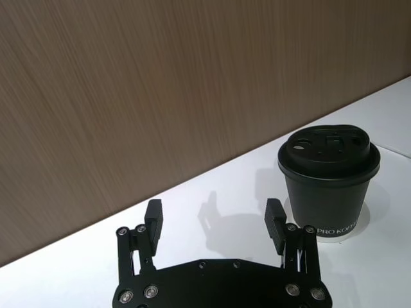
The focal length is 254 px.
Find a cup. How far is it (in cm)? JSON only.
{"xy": [328, 180], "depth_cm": 20.4}
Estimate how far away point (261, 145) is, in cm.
47.9
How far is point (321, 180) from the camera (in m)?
0.205
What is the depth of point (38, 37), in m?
0.269
